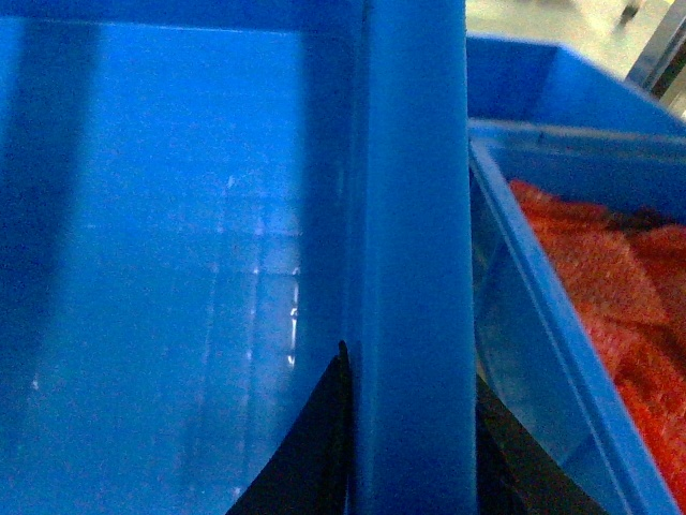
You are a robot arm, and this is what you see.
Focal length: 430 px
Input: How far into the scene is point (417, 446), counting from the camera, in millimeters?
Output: 63 millimeters, roughly.
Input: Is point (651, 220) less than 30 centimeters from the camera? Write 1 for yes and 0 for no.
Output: 0
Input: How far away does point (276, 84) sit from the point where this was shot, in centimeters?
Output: Its depth is about 24.6 centimeters.
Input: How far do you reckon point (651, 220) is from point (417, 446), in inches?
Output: ~23.1 inches
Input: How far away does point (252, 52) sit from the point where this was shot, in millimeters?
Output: The camera is 250 millimeters from point (252, 52).
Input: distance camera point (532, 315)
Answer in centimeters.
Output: The camera is 31.4 centimeters from point (532, 315).
